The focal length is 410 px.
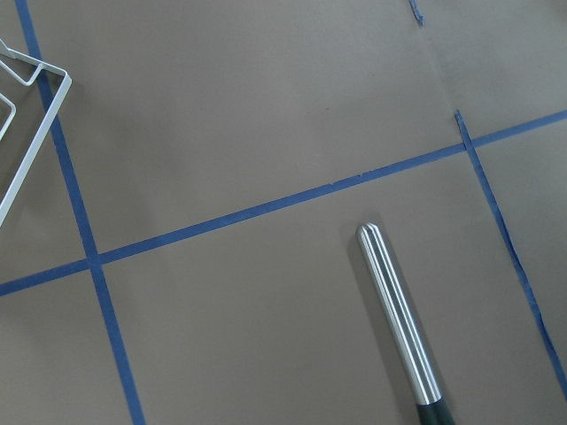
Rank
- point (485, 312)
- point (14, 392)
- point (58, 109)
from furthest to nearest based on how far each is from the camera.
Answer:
point (485, 312) > point (58, 109) > point (14, 392)

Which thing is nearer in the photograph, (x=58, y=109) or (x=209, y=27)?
(x=58, y=109)

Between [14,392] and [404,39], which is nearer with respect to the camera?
[14,392]

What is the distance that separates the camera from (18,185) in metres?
0.365

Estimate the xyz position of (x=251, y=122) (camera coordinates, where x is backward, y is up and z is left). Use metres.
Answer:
(-0.416, 0.093, 0.033)

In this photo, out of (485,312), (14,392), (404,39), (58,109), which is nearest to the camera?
(14,392)

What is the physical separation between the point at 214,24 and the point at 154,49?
68 millimetres

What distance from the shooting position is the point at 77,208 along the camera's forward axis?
1.223ft

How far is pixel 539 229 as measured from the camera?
1.488 ft

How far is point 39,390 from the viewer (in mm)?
343

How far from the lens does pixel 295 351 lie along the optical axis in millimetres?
385

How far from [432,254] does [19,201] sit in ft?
1.302

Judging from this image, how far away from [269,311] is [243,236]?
0.245 ft

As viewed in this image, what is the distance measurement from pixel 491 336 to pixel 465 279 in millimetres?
63

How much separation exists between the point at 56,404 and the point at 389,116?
0.416m

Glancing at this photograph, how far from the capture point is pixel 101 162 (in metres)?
0.384

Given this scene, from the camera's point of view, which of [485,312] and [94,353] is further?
[485,312]

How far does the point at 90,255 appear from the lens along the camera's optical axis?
0.368 meters

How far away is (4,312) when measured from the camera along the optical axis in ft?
1.142

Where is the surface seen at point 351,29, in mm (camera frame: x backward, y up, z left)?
(-456, 205, -74)

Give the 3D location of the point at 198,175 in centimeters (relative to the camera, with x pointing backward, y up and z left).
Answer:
(-39.8, 3.8, 8.2)

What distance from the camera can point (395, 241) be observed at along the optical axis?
1.382ft

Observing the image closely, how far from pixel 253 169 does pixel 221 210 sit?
0.172 ft
